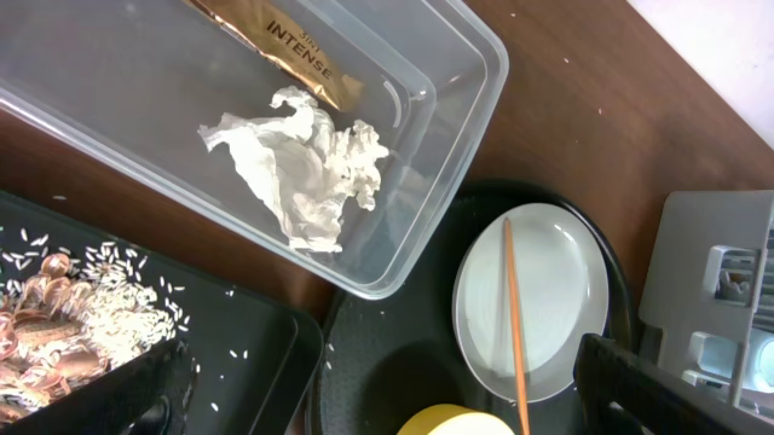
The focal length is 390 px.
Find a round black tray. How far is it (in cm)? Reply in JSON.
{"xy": [393, 372], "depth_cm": 33.0}
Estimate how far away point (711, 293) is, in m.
0.412
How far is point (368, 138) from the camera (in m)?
0.293
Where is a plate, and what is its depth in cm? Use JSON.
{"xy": [560, 261], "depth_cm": 40.5}
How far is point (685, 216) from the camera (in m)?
0.464
